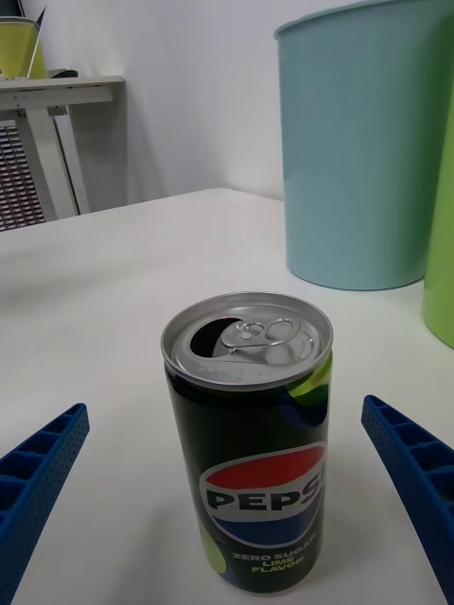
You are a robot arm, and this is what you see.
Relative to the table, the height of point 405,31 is 7.8 in.
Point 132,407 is 0.0 in above the table.
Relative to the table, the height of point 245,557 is 1.0 in.
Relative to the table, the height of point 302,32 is 8.3 in.
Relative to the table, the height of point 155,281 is 0.0 in.
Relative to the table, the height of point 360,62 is 7.3 in.
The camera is 6.3 in above the table.
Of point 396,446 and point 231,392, point 231,392 is higher.
